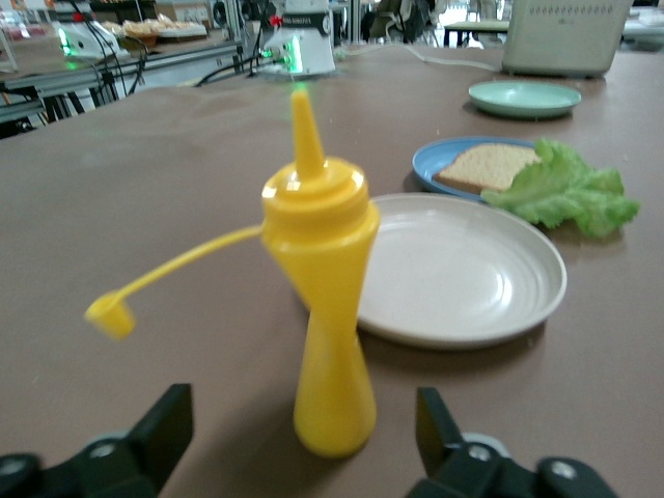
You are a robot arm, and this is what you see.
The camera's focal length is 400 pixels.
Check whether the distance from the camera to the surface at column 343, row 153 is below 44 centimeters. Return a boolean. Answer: false
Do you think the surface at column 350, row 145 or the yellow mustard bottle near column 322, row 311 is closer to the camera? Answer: the yellow mustard bottle near column 322, row 311
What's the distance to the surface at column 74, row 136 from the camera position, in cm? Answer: 67.5 centimeters
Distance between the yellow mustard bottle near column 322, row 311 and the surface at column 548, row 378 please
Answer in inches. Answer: 6.8 inches
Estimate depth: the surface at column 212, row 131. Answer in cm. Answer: 68.2 centimeters
